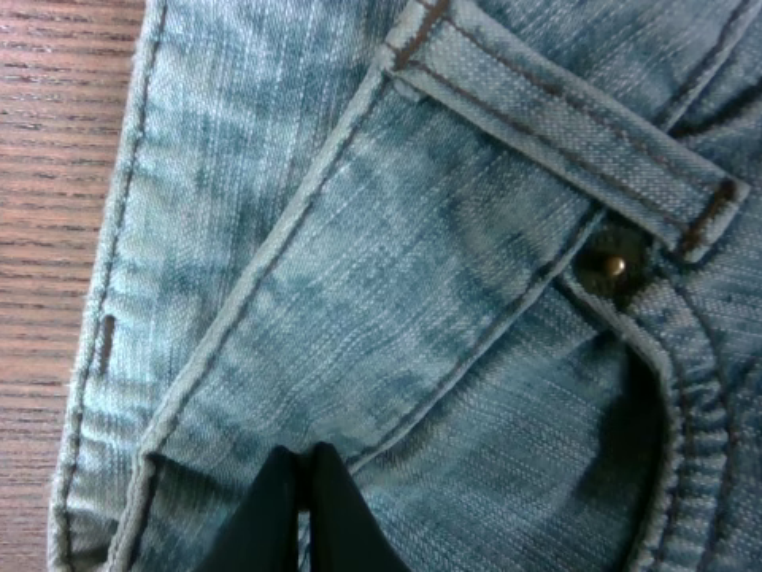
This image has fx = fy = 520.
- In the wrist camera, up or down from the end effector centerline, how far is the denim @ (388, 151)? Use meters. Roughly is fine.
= up 0.06
